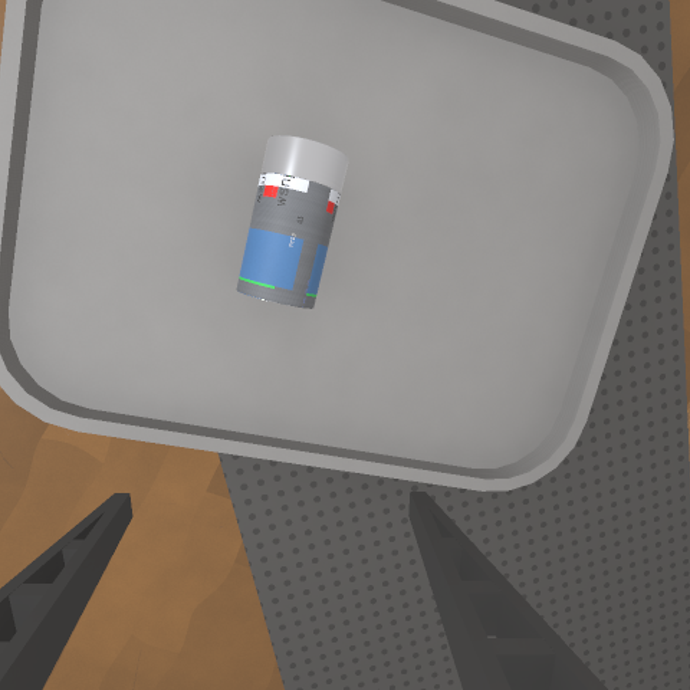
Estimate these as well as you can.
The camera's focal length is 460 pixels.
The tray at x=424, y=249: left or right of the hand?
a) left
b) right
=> b
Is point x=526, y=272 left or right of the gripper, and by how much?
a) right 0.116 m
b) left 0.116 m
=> a
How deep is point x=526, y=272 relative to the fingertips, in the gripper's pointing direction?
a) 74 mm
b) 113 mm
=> b
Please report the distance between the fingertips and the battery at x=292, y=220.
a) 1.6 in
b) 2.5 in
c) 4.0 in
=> c
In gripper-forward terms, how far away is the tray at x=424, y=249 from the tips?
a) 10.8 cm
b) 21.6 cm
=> a
